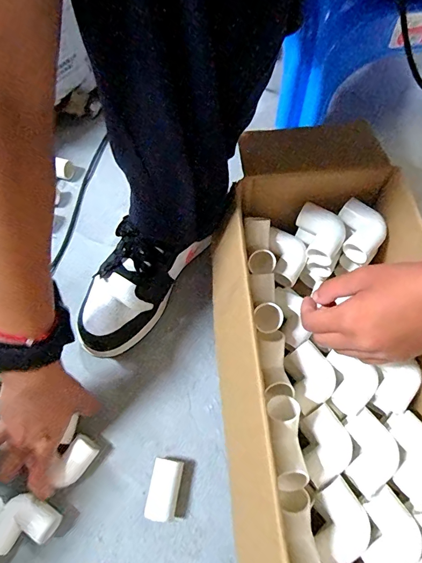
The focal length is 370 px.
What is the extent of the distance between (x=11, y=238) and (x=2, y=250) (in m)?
0.011

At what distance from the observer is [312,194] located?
1.322ft

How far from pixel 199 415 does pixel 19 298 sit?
234 millimetres

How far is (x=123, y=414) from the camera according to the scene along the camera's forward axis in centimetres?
41.9

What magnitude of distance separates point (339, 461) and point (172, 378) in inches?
7.76

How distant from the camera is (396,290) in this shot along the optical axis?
26.7 cm

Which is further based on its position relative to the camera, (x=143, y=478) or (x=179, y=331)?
(x=179, y=331)

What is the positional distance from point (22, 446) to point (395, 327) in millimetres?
357

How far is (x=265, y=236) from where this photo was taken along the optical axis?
40.9 cm

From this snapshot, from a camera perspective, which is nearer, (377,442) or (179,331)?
(377,442)

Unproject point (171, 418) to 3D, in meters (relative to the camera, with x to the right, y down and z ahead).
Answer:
(-0.045, 0.155, 0.417)

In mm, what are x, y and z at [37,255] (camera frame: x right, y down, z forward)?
(-136, -20, 288)

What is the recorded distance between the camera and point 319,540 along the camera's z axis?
1.024 feet

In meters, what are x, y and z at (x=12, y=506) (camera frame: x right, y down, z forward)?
(-0.201, 0.228, 0.372)

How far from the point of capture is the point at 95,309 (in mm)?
421

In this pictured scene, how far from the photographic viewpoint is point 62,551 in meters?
0.372

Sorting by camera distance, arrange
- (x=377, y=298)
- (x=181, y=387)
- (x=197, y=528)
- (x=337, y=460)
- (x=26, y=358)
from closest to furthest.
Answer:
(x=377, y=298), (x=26, y=358), (x=337, y=460), (x=197, y=528), (x=181, y=387)

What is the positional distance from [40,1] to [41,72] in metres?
0.037

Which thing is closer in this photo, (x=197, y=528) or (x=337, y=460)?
(x=337, y=460)

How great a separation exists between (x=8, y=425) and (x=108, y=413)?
10.1cm

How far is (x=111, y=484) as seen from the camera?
393 millimetres

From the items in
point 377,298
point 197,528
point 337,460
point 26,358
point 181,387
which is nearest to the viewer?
point 377,298

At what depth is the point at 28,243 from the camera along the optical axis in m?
0.278
